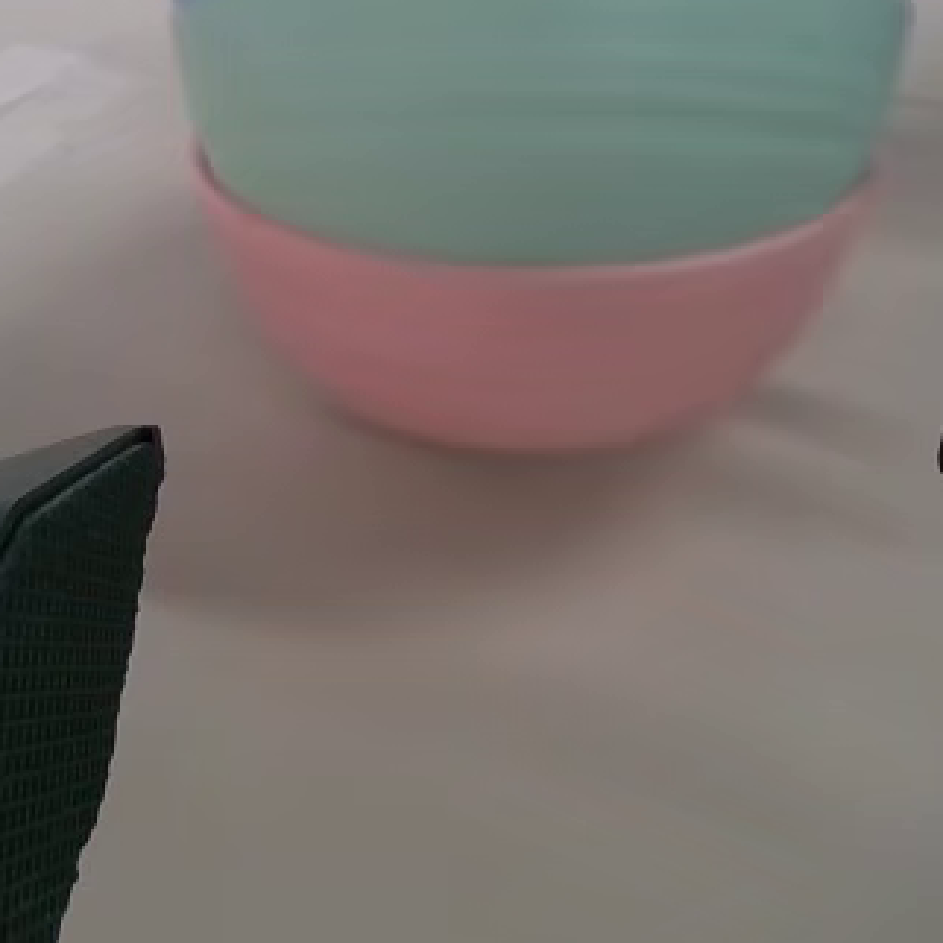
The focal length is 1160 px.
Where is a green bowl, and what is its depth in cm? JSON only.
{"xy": [490, 98], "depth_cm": 17.3}
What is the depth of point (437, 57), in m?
0.172
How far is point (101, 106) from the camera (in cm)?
38.0
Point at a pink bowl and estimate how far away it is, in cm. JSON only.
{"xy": [464, 355], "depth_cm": 19.8}
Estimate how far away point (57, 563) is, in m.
0.077
